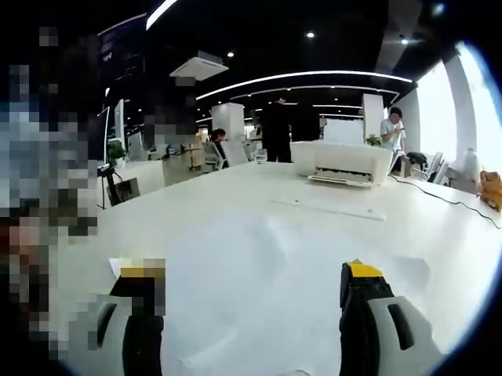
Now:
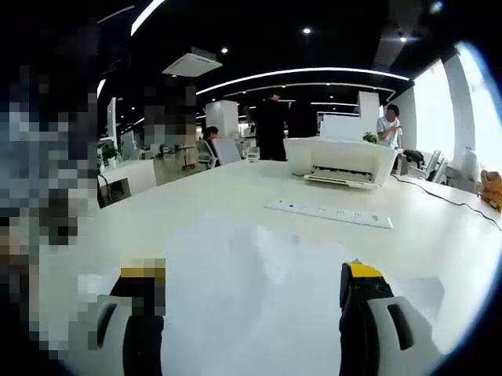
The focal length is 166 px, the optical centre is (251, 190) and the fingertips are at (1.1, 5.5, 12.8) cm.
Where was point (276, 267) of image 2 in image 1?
[280, 258]
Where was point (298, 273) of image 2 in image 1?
[301, 263]
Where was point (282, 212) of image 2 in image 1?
[288, 208]
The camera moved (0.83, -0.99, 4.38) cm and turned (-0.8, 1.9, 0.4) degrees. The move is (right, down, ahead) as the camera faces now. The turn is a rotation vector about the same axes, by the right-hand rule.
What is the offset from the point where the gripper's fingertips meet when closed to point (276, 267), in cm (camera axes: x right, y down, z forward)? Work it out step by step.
Same point in image 1: (280, 258)
Lens distortion: too large to triangulate
Estimated depth ≈ 19.8 cm
Right of the camera ≈ 3.3 cm
Down from the camera ≈ 10.2 cm
Offset = (right, down, depth) − fingertips = (3.3, 10.2, 19.8) − (1.1, 5.5, 12.8) = (2.2, 4.7, 7.0) cm
Would the fingertips close on that exact spot? no
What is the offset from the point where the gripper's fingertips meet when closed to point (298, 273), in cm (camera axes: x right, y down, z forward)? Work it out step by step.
Same point in image 1: (301, 263)
Lens distortion: too large to triangulate
Estimated depth ≈ 18.2 cm
Right of the camera ≈ 5.9 cm
Down from the camera ≈ 10.5 cm
Offset = (right, down, depth) − fingertips = (5.9, 10.5, 18.2) − (1.1, 5.5, 12.8) = (4.8, 5.0, 5.4) cm
Would the fingertips close on that exact spot? no
